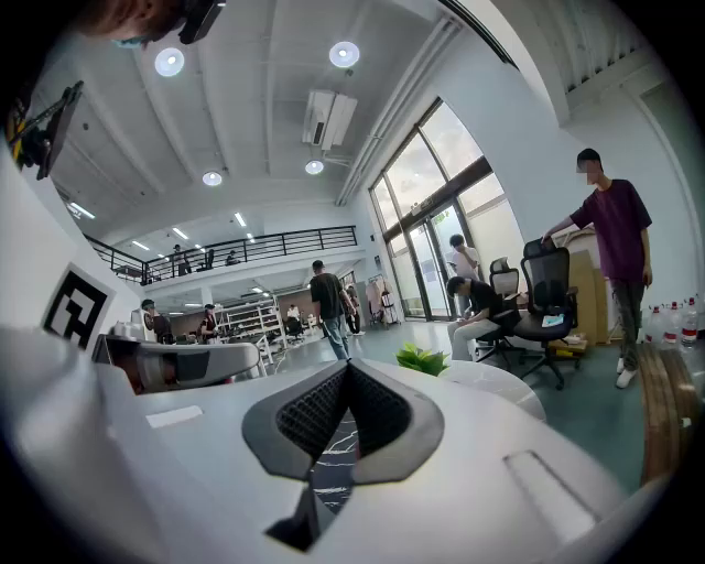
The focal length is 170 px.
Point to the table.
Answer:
[496,387]

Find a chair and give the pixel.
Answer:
(545, 277)

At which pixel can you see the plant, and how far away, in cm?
(421, 358), 40.4 cm

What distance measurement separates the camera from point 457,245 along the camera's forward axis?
228.4 centimetres
